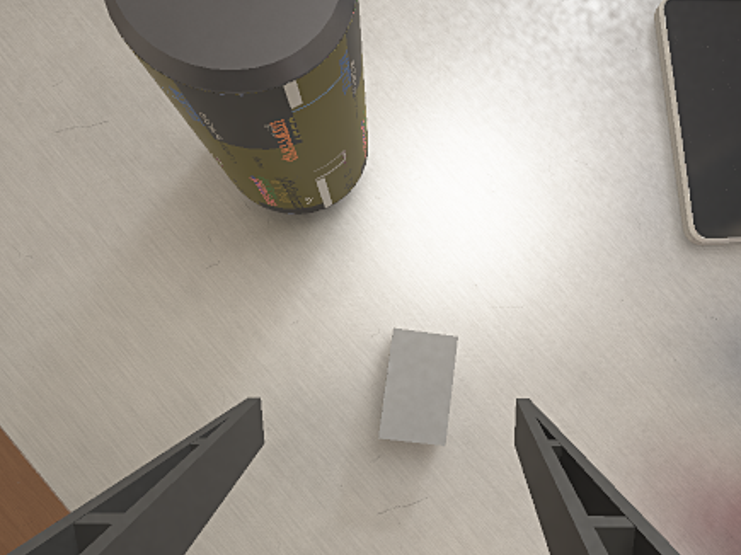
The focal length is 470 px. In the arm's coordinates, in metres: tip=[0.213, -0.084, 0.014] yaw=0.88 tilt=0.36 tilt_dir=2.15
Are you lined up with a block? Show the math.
Block: pixel (418, 387)
Where the gripper would land: (386, 405)
Offset right in the image ≈ 0.014 m
Offset up in the image ≈ 0.008 m
Image right, in the arm's axes = (cos(yaw), sin(yaw)) = (cos(0.88), sin(0.88)) = (0.637, 0.771)
Image up, in the arm's axes = (-sin(yaw), cos(yaw)) = (-0.771, 0.637)
Move = offset right × image right + offset up × image up = 0.014 × (0.637, 0.771) + 0.008 × (-0.771, 0.637) = (0.003, 0.016) m
Goal = tip + move = (0.213, -0.084) + (0.003, 0.016) = (0.216, -0.068) m
Distance to move = √(0.003² + 0.016²) = 0.016 m
Lined up (within 0.02 m)? 0.016 < 0.02, so yes
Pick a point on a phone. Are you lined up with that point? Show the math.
Phone: pixel (729, 121)
Where the gripper would land: (386, 405)
Offset right in the image ≈ 0.190 m
Offset up in the image ≈ 0.156 m
Image right, in the arm's axes = (cos(yaw), sin(yaw)) = (cos(0.88), sin(0.88)) = (0.637, 0.771)
Image up, in the arm's axes = (-sin(yaw), cos(yaw)) = (-0.771, 0.637)
Move = offset right × image right + offset up × image up = 0.190 × (0.637, 0.771) + 0.156 × (-0.771, 0.637) = (0.001, 0.246) m
Goal = tip + move = (0.213, -0.084) + (0.001, 0.246) = (0.214, 0.162) m
Distance to move = √(0.001² + 0.246²) = 0.246 m
Lined up (within 0.02 m)? 0.246 ≥ 0.02, so no
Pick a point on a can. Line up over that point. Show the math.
Can: pixel (251, 43)
Where the gripper would land: (386, 405)
Offset right in the image ≈ -0.041 m
Offset up in the image ≈ 0.108 m
Image right, in the arm's axes = (cos(yaw), sin(yaw)) = (cos(0.88), sin(0.88)) = (0.637, 0.771)
Image up, in the arm's axes = (-sin(yaw), cos(yaw)) = (-0.771, 0.637)
Move = offset right × image right + offset up × image up = -0.041 × (0.637, 0.771) + 0.108 × (-0.771, 0.637) = (-0.109, 0.037) m
Goal = tip + move = (0.213, -0.084) + (-0.109, 0.037) = (0.104, -0.047) m
Distance to move = √((-0.109)² + 0.037²) = 0.115 m
Lined up to begin with (within 0.02 m)? 0.115 ≥ 0.02, so no
